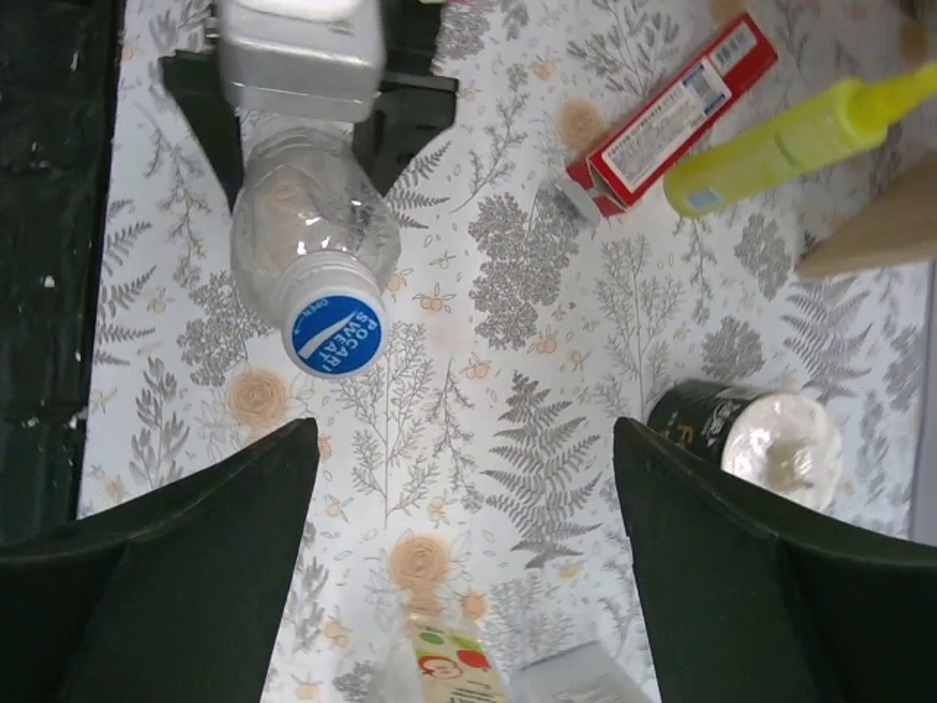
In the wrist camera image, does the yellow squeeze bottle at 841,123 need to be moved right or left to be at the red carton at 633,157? Left
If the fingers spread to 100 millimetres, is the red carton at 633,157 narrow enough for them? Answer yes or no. Yes
